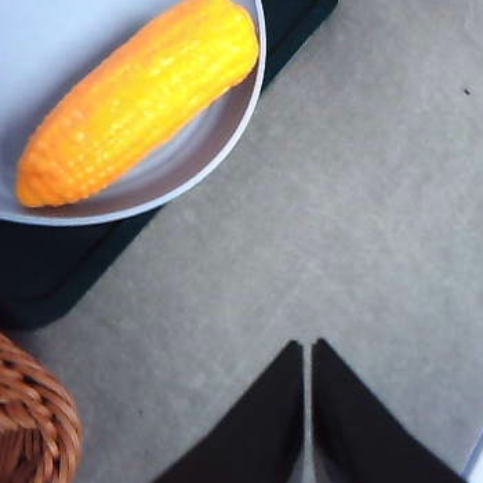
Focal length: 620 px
Tell me the distance from the viewpoint to the corn.
Answer: 30.0 cm.
For a two-finger grasp, how wide is the corn?
Answer: 4.5 cm.
How long is the corn in actual size?
Answer: 14.0 cm.
